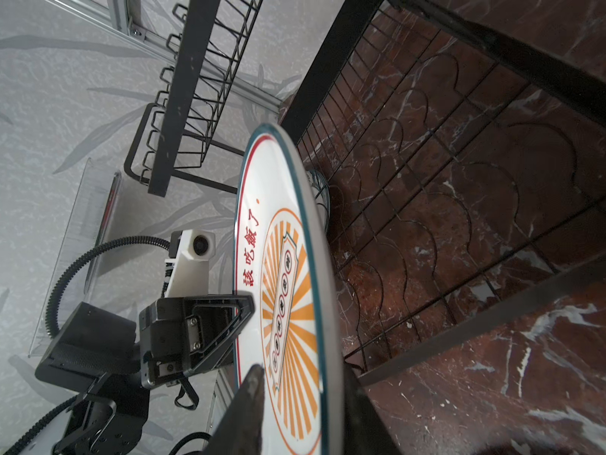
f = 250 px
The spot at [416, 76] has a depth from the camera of 31.9 cm.
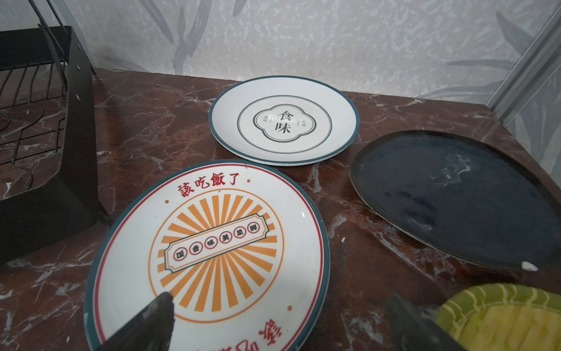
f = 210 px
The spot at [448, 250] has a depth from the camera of 17.1 cm.
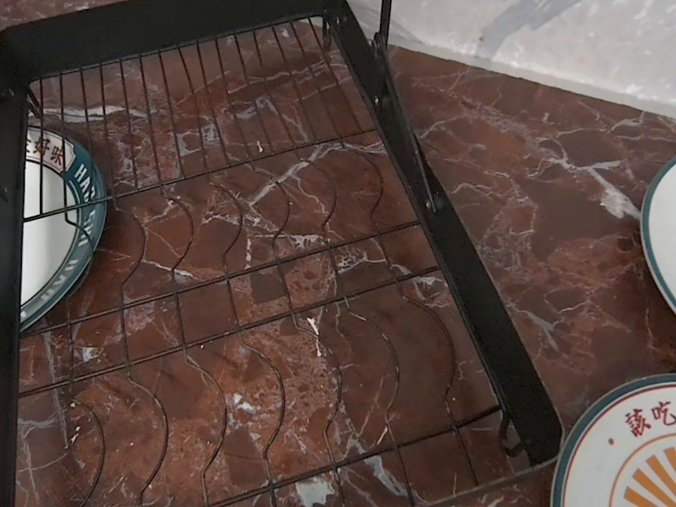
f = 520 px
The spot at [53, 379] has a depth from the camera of 33.8 cm.
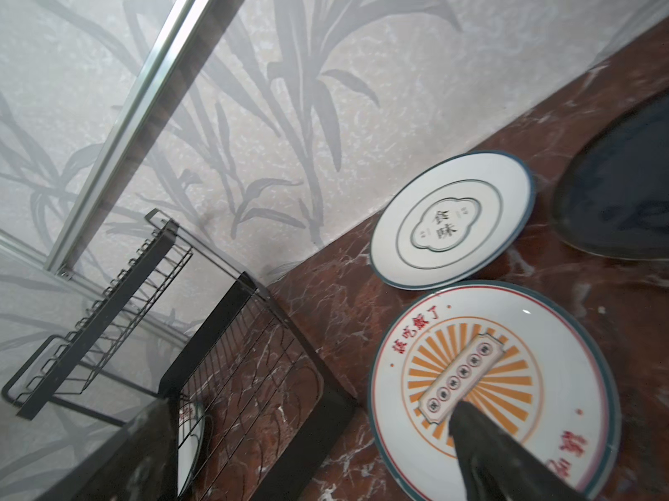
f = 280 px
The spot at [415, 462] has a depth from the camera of 23.6 cm.
